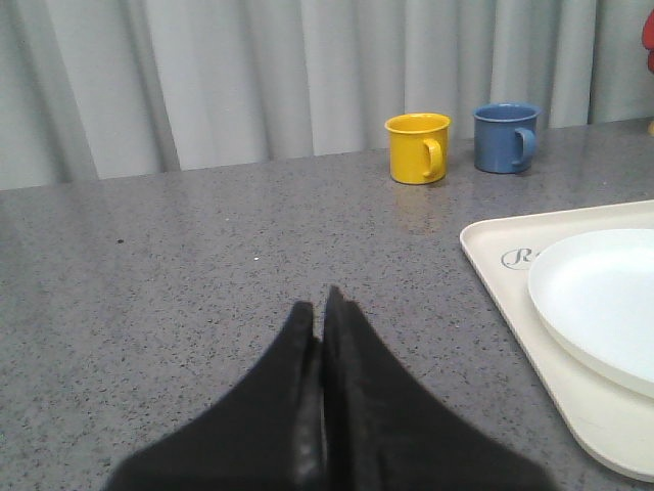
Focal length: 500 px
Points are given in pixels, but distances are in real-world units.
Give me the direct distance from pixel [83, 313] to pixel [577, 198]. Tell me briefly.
Just about 49.8 centimetres.
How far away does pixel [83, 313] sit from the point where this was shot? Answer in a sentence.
The camera is 43.3 centimetres from pixel [83, 313].
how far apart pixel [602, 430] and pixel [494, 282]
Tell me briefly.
Just about 14.9 centimetres.
